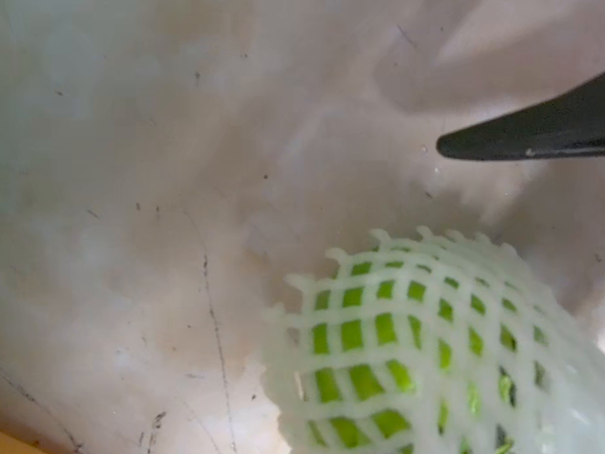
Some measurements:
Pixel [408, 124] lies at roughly 145 millimeters from the camera.
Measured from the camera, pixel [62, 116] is 150 millimeters away.
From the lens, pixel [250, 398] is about 164 millimeters away.
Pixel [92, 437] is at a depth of 167 millimeters.
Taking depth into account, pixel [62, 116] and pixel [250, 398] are 96 millimeters apart.
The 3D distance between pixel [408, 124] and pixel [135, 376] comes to 118 millimeters.
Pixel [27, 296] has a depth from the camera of 159 millimeters.
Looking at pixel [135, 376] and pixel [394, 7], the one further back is pixel [135, 376].
